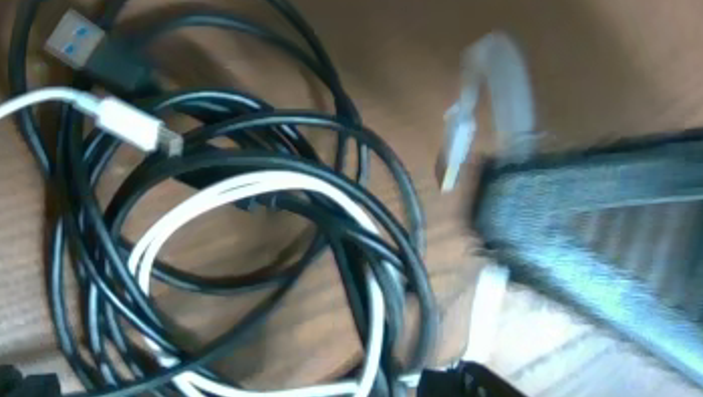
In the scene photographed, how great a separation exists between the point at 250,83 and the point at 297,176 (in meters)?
0.056

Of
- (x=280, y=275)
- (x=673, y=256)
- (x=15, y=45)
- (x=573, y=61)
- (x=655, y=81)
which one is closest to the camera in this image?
(x=673, y=256)

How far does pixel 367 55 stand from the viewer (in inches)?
11.27

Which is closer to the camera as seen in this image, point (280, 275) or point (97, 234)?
point (97, 234)

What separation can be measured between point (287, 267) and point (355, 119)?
6.4 centimetres

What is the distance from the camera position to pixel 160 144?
0.194m

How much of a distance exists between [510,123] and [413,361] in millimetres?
141

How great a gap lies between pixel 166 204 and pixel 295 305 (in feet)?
0.229

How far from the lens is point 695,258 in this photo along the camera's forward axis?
0.148 m

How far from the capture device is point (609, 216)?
14.8cm

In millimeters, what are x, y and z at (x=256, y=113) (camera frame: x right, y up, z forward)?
(-31, 28, 210)

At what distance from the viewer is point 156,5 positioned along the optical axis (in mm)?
218

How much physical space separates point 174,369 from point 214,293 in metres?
0.037

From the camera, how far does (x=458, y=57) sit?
1.074ft

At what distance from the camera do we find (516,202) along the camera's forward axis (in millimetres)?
149

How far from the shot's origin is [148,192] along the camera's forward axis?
0.215 meters

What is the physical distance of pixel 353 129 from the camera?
24.1cm

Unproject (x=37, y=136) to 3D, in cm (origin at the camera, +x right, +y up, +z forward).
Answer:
(-9.5, 1.9, 18.5)

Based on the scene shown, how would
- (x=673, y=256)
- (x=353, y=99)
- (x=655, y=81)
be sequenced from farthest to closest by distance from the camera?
(x=655, y=81) → (x=353, y=99) → (x=673, y=256)

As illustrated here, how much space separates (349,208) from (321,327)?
70 mm

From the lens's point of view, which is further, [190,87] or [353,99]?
[353,99]

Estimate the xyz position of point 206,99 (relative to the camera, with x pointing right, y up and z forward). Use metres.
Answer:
(-0.048, 0.032, 0.209)
